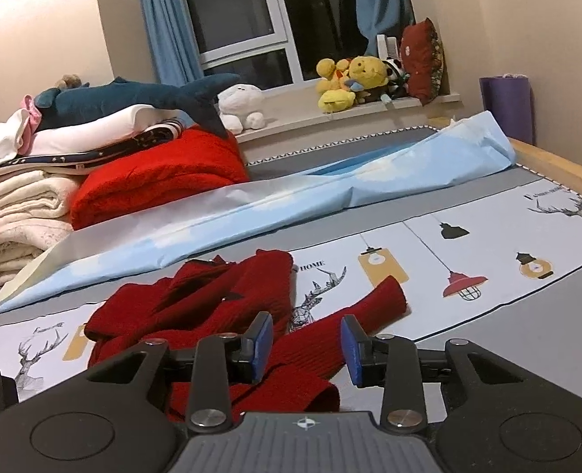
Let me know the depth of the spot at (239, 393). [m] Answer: 0.295
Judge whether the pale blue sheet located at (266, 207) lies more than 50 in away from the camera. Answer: No.
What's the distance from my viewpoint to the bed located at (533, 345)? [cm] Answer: 31.9
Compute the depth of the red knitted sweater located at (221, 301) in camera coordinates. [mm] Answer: 514
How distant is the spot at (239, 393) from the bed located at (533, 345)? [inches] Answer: 14.0
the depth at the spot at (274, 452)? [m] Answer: 0.048
